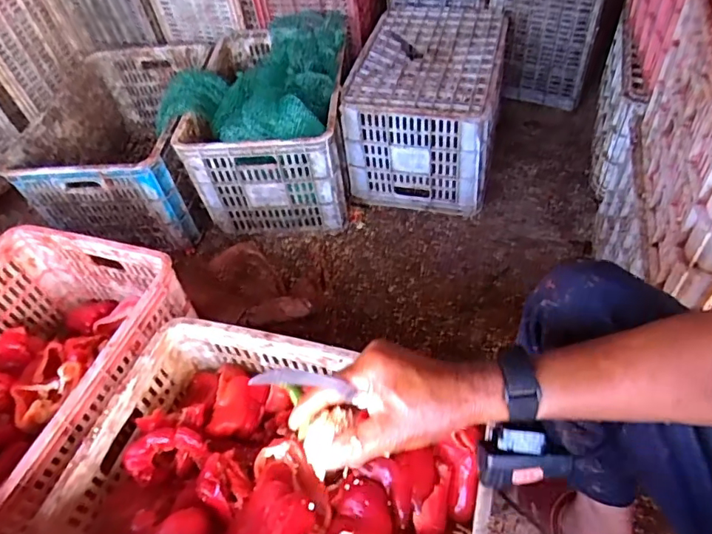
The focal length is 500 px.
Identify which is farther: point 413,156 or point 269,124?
point 413,156

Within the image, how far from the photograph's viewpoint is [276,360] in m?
0.78

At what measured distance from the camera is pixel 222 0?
139.1cm

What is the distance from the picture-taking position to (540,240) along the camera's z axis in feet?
3.78

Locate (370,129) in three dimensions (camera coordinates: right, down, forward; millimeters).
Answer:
(34, -315, 1139)

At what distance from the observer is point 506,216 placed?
1210 millimetres

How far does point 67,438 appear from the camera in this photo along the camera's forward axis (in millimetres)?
733

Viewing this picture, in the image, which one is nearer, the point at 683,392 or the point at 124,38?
the point at 683,392

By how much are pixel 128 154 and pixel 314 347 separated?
113.3 cm

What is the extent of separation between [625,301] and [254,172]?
852 millimetres

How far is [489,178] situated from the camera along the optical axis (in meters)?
1.26

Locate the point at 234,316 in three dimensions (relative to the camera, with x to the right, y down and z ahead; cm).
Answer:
(-24.5, 9.8, 104.0)

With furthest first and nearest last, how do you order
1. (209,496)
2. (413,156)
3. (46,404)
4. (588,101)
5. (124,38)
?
(124,38)
(588,101)
(413,156)
(46,404)
(209,496)

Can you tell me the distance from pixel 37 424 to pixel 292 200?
25.12 inches

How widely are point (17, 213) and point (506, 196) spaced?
1322 millimetres

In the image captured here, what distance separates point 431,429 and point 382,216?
2.989ft

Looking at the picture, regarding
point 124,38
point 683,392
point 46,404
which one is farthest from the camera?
point 124,38

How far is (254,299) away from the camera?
43.47 inches

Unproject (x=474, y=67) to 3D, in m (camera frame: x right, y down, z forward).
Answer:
(0.290, -0.488, 1.196)

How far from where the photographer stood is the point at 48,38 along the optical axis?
1551mm

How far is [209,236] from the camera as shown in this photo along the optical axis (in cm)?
123.4

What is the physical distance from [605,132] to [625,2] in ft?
1.30

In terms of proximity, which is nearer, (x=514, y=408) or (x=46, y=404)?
(x=514, y=408)
